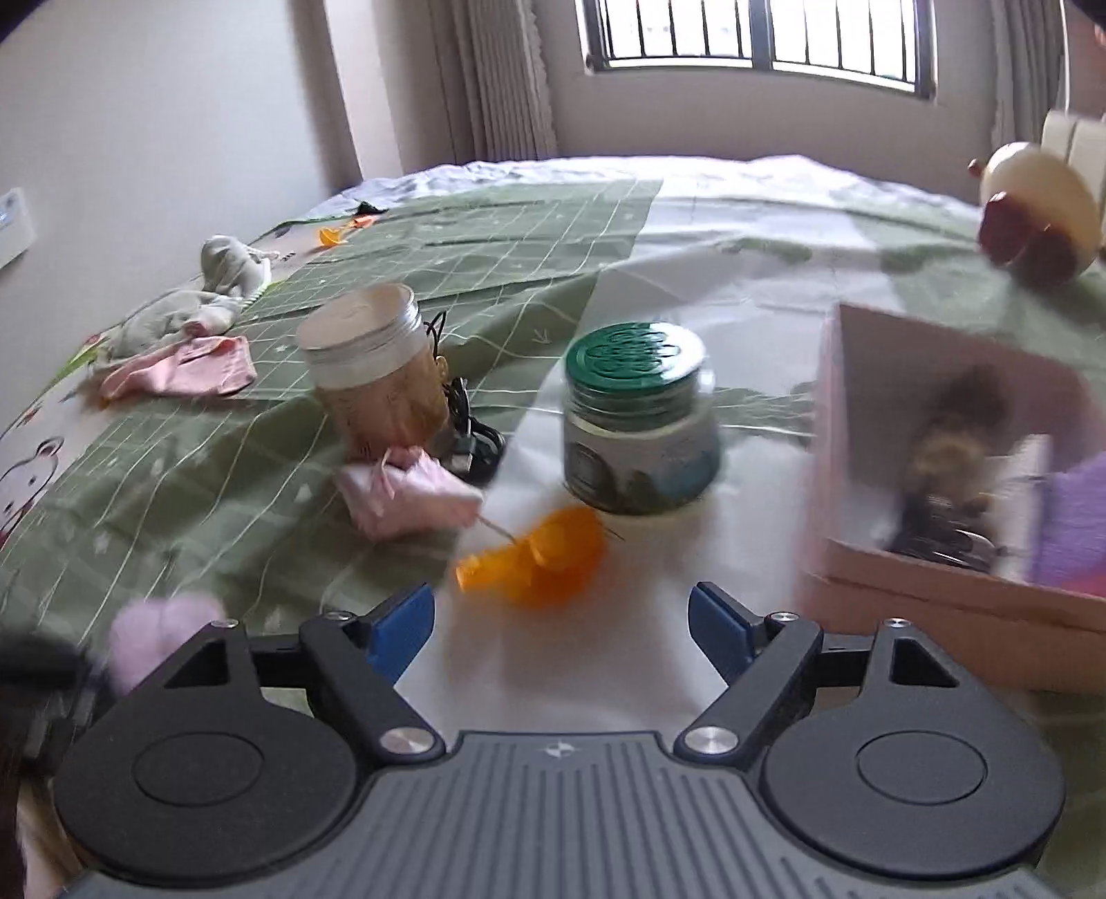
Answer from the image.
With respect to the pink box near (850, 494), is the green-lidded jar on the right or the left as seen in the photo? Left.
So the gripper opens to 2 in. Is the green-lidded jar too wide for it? Yes.
